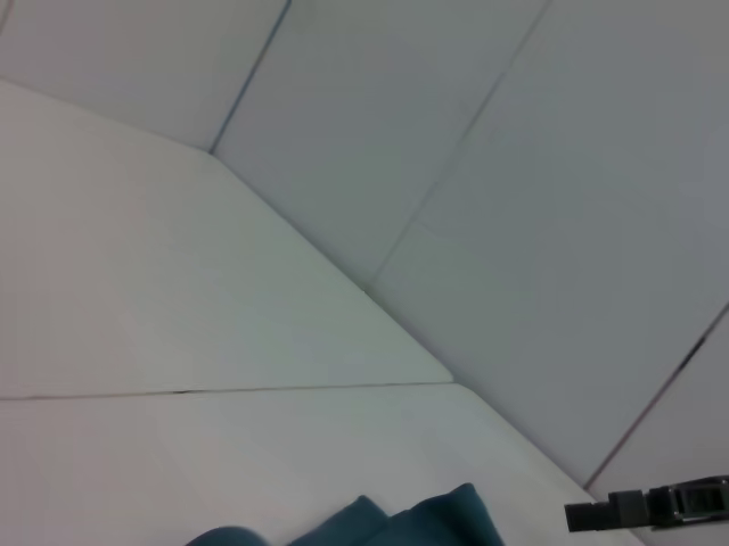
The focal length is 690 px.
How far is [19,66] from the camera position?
0.873 m

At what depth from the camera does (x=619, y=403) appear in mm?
790

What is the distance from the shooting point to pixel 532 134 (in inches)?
34.56

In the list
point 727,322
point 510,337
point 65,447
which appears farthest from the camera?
point 510,337

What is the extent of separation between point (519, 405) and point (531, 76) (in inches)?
16.31

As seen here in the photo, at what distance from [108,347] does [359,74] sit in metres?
0.662

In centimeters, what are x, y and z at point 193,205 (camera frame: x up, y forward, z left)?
(9.2, 88.5, 20.9)

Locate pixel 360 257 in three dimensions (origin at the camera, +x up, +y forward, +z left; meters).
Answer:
(0.030, 1.017, -0.005)

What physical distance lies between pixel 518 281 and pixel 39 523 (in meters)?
0.655

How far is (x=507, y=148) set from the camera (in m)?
0.896

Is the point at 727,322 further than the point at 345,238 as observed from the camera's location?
No

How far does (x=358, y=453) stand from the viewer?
566 mm

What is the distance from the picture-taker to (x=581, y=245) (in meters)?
0.829

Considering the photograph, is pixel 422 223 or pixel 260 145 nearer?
pixel 422 223

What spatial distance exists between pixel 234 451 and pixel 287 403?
0.106 m

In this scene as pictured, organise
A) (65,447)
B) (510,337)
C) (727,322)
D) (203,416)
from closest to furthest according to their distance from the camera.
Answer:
(65,447) < (203,416) < (727,322) < (510,337)

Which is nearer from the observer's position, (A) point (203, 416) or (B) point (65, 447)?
(B) point (65, 447)

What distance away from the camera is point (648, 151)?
0.793 meters

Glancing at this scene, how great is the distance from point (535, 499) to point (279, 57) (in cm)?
76.9

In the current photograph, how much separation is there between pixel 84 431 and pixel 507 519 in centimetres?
38.1

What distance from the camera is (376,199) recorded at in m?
1.005

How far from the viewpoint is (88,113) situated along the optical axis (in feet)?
3.151

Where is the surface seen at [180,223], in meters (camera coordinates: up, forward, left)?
(0.062, 0.800, 0.203)
